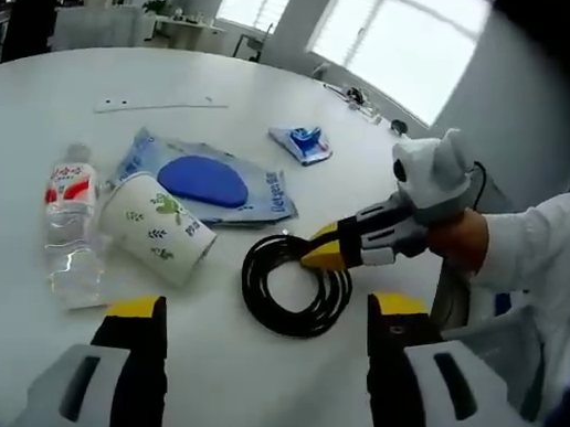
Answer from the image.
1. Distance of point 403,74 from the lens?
About 1807 millimeters.
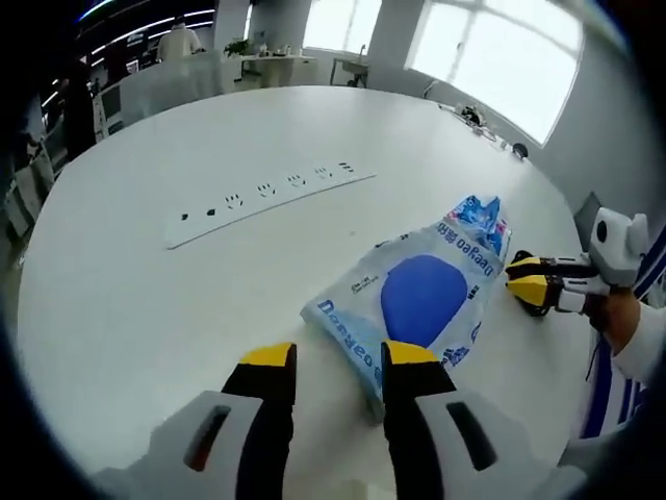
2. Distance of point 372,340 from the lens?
About 150 millimeters.
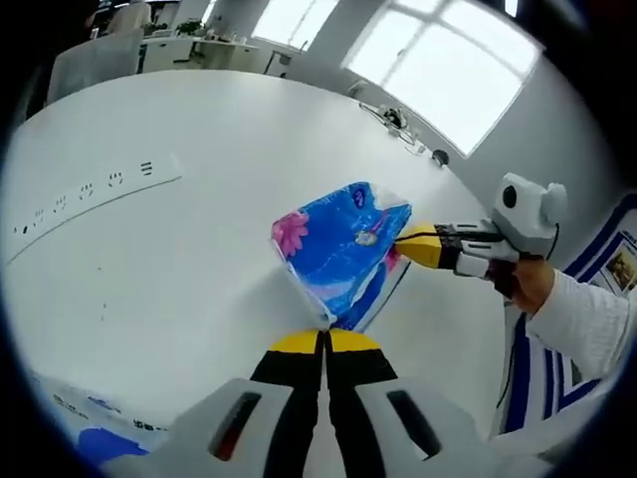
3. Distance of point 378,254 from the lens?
About 155 millimeters.
